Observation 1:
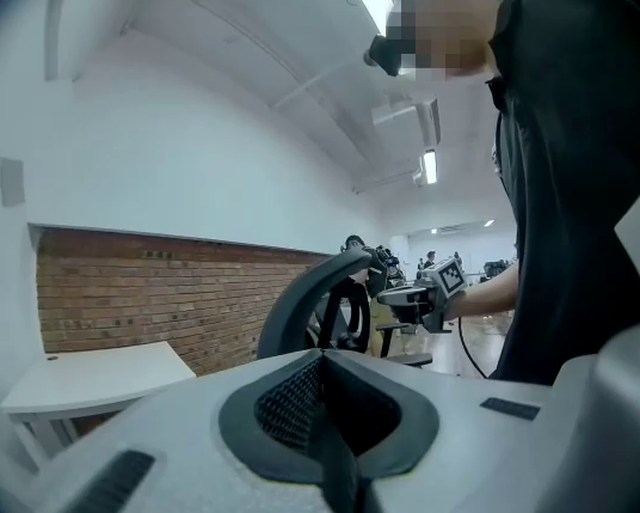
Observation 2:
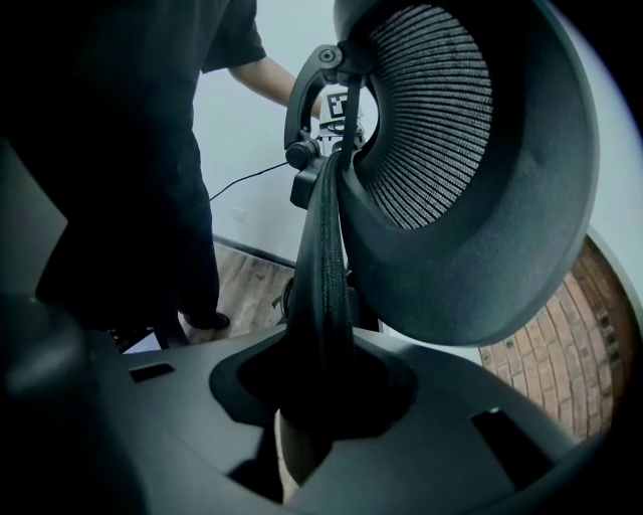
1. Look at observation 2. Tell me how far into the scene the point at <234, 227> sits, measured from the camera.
Around 1.03 metres.
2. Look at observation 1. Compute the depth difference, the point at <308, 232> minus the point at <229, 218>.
0.82 metres.
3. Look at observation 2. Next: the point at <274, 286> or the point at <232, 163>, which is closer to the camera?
The point at <232, 163>, I think.
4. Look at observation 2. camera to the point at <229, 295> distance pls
Somewhere near 0.95 metres.
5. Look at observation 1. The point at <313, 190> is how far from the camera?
Looks like 2.33 metres.
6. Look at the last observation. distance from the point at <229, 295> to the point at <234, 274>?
Somewhere around 0.17 metres.
